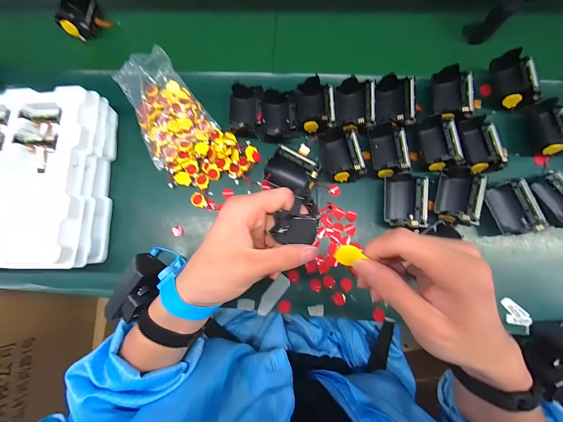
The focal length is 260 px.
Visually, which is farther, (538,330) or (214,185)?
(214,185)

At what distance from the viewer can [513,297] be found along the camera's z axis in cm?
34.4

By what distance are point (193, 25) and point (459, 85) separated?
26.38 inches

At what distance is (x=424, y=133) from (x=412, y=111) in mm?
39

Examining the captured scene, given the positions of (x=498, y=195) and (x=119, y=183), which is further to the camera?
(x=119, y=183)

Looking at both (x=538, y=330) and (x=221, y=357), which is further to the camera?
(x=221, y=357)

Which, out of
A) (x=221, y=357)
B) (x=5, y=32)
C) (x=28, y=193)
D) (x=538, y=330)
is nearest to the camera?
(x=538, y=330)

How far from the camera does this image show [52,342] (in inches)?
18.23

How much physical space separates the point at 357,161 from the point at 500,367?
259mm

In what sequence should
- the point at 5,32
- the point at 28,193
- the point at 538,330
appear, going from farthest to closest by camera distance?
the point at 5,32 > the point at 28,193 > the point at 538,330

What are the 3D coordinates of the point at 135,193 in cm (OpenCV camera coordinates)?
(-22.7, -2.8, 39.9)

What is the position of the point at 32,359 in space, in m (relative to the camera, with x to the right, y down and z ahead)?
(-0.419, 0.251, 0.434)

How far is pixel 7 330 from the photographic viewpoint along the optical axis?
39.6cm

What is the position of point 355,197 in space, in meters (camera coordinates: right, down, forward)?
(0.108, -0.019, 0.375)

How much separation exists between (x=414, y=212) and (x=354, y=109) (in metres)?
0.17

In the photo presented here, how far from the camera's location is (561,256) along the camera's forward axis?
1.138 feet

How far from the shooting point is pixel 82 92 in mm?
356

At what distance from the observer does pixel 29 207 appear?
1.108 ft

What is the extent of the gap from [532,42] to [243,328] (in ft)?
2.46

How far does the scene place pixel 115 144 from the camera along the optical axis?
40.4cm

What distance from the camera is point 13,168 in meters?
0.35

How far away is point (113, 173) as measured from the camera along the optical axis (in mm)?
404

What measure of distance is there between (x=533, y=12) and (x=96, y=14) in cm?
79.3
